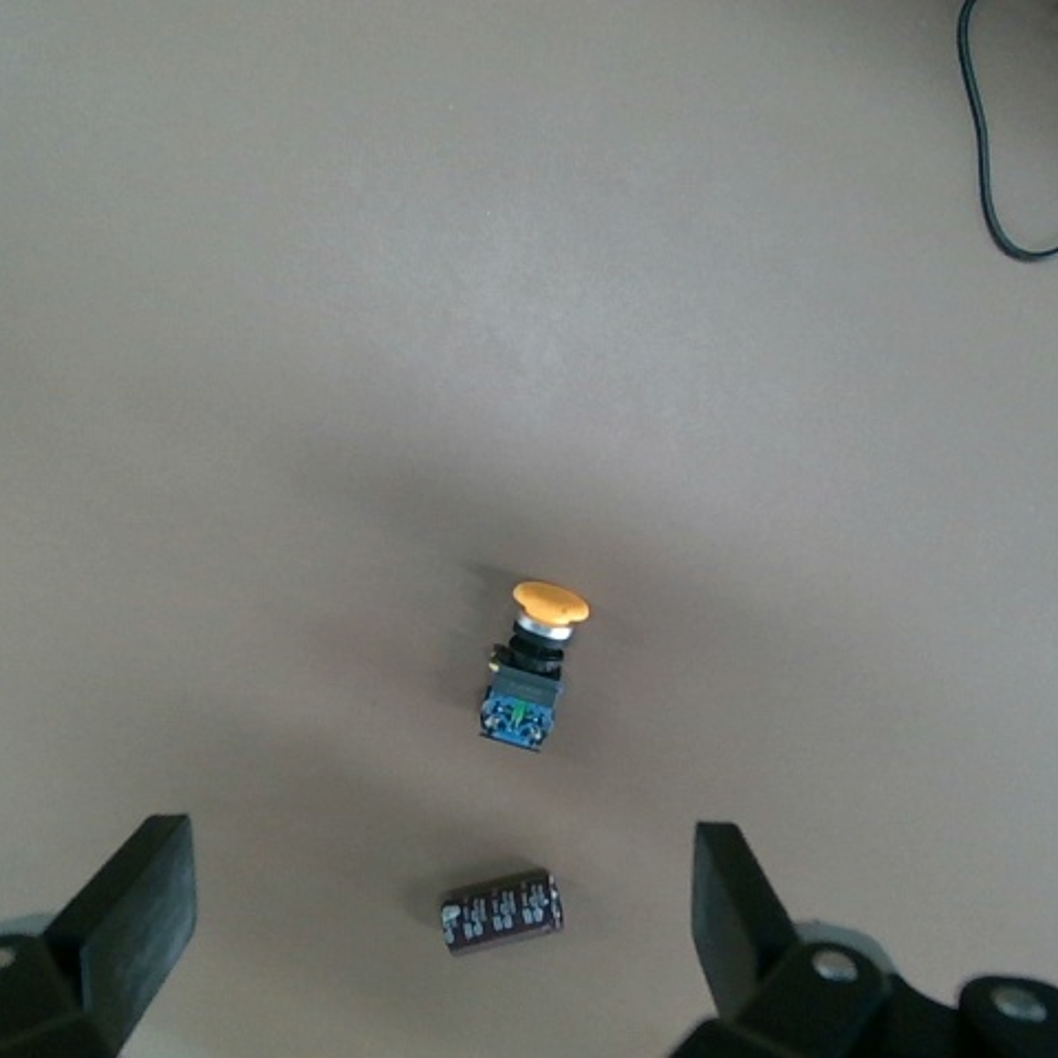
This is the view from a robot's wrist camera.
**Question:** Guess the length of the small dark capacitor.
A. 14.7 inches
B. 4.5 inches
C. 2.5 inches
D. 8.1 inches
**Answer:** C. 2.5 inches

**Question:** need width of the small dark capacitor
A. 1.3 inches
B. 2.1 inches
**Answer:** A. 1.3 inches

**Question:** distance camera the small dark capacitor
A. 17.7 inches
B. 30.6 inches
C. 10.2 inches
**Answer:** A. 17.7 inches

